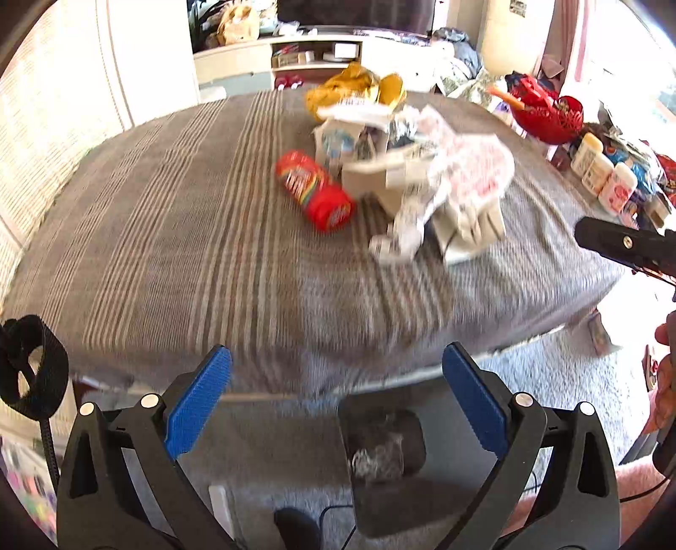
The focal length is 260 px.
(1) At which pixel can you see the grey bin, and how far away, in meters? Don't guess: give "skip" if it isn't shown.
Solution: column 382, row 461, 0.384 metres
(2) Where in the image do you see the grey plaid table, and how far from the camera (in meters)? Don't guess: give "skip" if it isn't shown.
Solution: column 169, row 237, 0.201 metres
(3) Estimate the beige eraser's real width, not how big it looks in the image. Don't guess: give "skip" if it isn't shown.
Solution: skip
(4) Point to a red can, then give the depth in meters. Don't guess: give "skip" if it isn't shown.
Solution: column 314, row 190, 0.198 metres
